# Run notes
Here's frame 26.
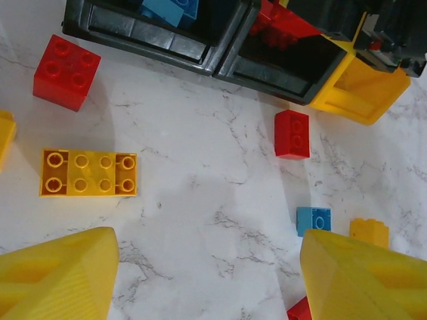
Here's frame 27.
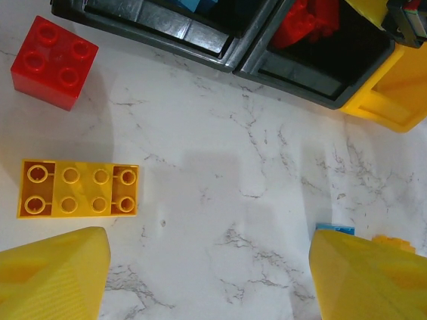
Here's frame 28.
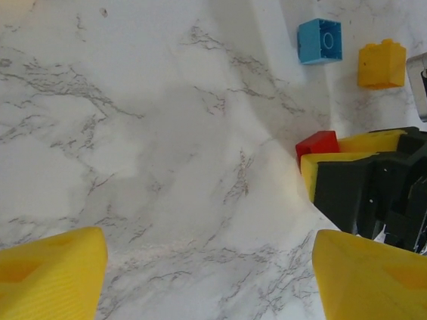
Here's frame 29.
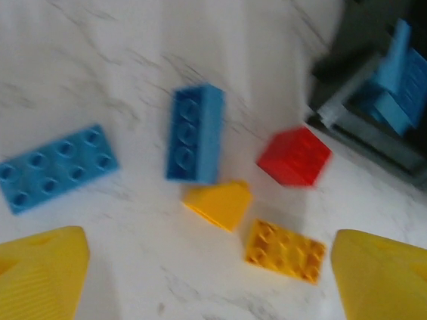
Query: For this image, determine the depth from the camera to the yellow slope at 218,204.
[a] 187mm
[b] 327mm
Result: [a] 187mm
